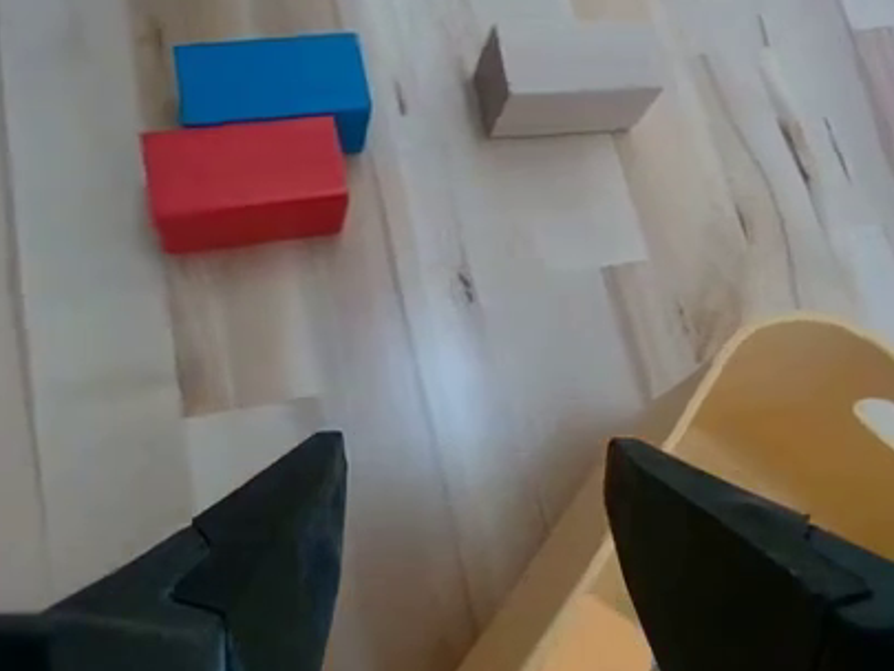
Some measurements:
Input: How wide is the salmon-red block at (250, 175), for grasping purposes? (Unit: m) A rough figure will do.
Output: 0.04 m
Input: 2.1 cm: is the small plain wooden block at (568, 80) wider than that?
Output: Yes
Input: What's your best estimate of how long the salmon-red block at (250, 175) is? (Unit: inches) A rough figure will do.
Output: 2 in
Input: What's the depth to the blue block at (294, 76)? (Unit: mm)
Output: 230 mm
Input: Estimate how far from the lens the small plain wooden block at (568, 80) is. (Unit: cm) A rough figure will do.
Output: 25 cm
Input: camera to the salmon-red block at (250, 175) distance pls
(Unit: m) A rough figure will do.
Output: 0.22 m
